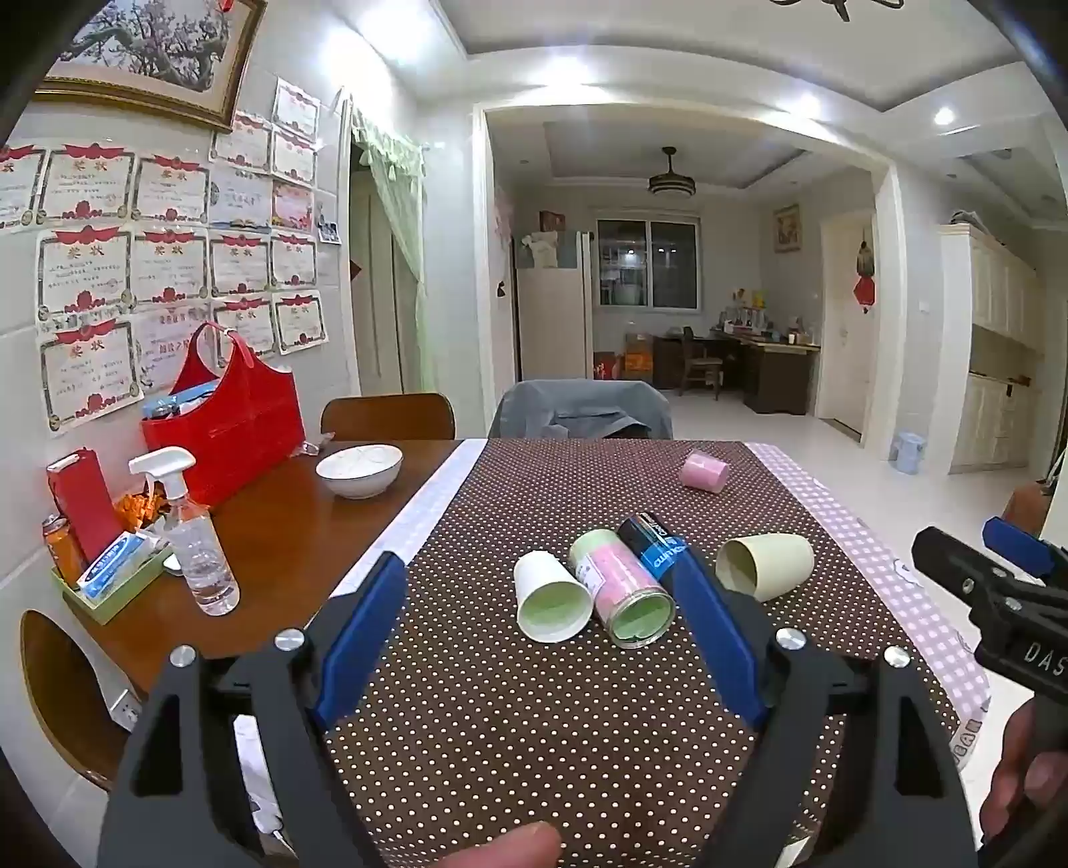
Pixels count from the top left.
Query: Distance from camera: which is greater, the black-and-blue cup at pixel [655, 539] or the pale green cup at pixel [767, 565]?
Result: black-and-blue cup
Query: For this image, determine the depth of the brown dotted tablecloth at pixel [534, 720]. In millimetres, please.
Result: 282
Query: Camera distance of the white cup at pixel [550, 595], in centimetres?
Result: 37.6
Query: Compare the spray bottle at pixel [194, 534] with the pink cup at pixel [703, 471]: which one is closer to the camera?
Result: spray bottle
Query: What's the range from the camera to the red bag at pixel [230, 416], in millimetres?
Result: 692
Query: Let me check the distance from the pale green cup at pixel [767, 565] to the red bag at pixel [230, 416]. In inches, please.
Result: 37.8
